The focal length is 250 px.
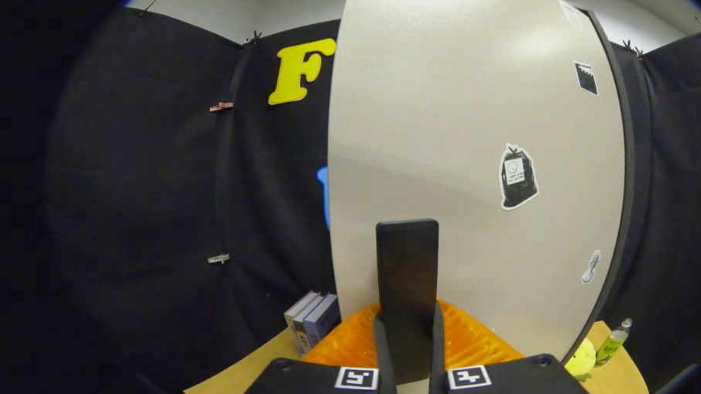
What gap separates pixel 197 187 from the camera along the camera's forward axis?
0.84m

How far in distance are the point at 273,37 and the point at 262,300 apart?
1.29m

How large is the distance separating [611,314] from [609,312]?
0.067 ft

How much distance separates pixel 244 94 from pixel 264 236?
2.154ft

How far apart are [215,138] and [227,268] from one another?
0.58 meters

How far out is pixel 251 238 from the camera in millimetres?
923

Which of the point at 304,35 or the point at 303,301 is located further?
the point at 304,35

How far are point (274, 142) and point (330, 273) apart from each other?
0.56 m

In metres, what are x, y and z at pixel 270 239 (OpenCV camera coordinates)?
(-0.302, 0.176, 0.901)

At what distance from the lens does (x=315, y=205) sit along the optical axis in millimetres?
846

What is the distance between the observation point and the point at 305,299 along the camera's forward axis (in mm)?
590

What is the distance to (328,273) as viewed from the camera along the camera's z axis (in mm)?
845

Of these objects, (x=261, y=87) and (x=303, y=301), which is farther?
(x=261, y=87)

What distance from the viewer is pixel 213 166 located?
901 mm

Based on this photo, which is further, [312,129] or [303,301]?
[312,129]

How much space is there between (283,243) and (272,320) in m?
0.43

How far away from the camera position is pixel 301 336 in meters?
0.52

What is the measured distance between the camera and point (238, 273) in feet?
3.06

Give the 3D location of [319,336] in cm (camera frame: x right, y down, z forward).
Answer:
(-9.3, 36.1, 50.1)

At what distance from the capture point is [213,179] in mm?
899

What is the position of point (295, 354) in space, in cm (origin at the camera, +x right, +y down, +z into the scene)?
(-20.5, 53.7, 61.7)
